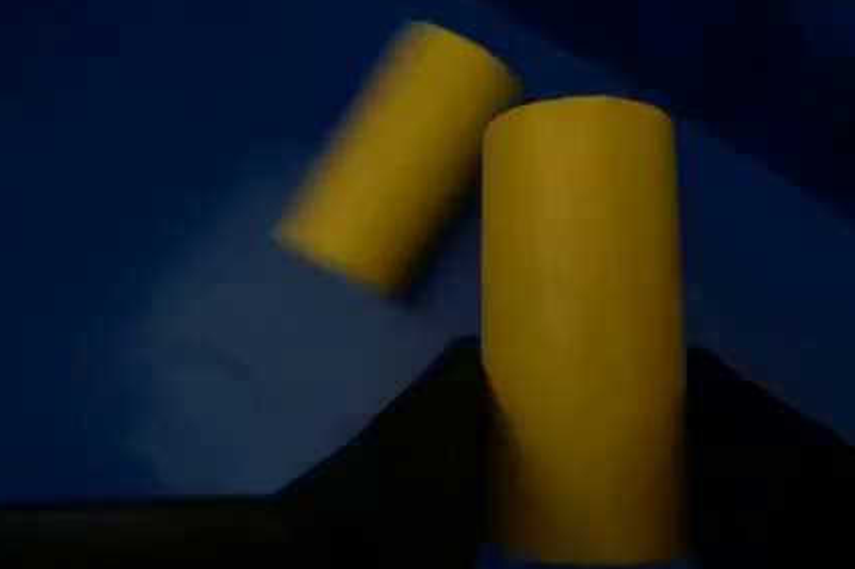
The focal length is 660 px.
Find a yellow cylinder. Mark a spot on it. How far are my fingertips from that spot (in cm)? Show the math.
Where the fingertips would meet: at (580, 373), depth ≈ 10.9 cm
Yellow cylinder: at (582, 316), depth ≈ 8.9 cm
Forward = object depth − fingertip depth = 8.9 − 10.9 = -2.0 cm
Right of the fingertips ≈ -0.2 cm
Down from the fingertips ≈ -1.1 cm
Total distance = √(forward² + right² + down²) = √((-2.0)² + (-0.2)² + (-1.1)²) = 2.3 cm
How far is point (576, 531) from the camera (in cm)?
8.4
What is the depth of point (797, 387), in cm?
15.4
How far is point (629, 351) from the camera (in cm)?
8.9
